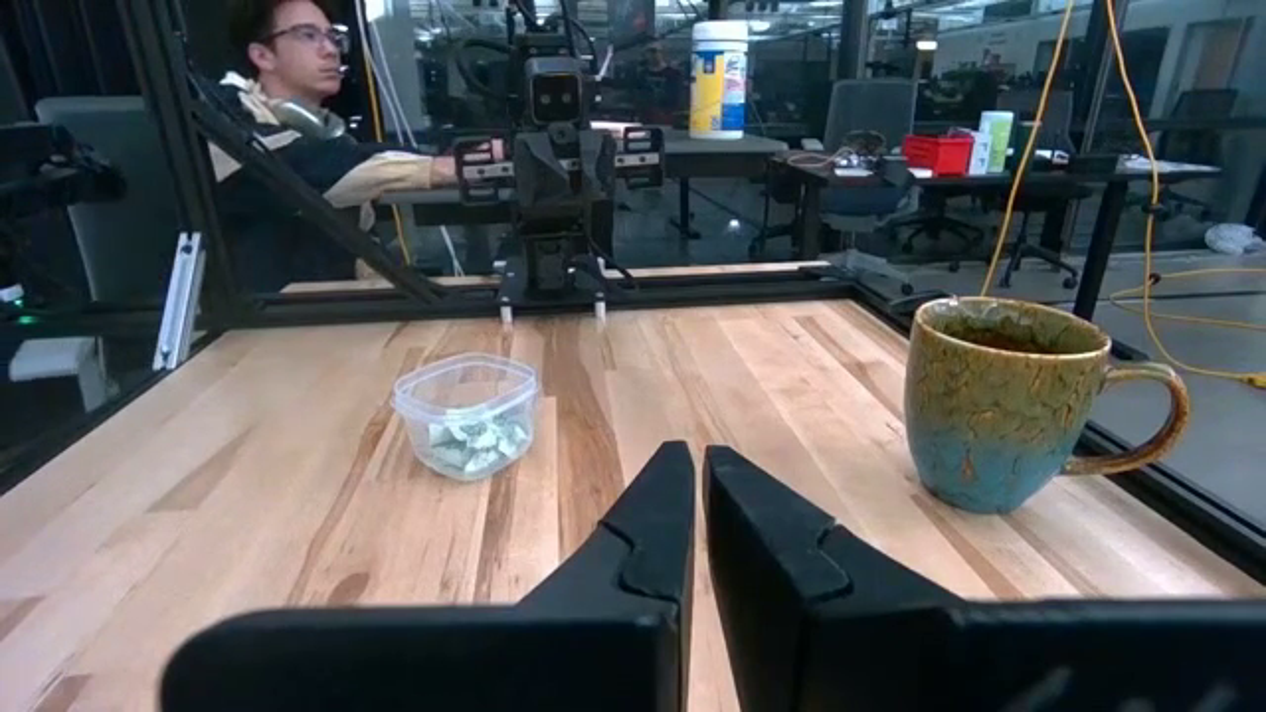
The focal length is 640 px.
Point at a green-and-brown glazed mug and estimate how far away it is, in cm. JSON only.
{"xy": [1009, 368], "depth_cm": 33.7}
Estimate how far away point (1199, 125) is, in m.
3.80
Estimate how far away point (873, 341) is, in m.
0.66
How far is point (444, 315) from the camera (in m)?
0.73
